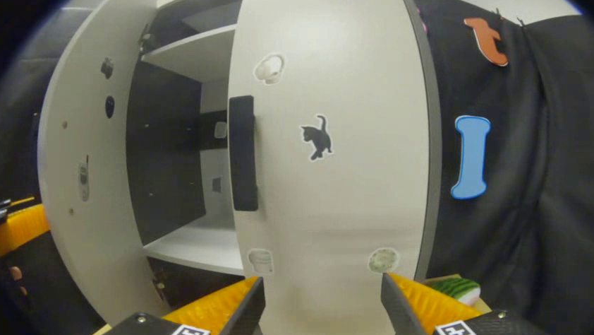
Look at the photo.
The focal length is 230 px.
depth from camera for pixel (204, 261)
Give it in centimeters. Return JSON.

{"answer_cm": 33.5}

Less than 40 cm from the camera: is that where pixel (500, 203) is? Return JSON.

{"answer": false}

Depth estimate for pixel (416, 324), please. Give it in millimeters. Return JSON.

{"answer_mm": 66}

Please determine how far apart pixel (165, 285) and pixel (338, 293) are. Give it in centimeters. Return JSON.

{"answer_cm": 42.5}

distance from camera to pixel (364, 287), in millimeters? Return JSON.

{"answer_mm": 264}

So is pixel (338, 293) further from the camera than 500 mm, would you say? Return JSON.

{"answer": false}

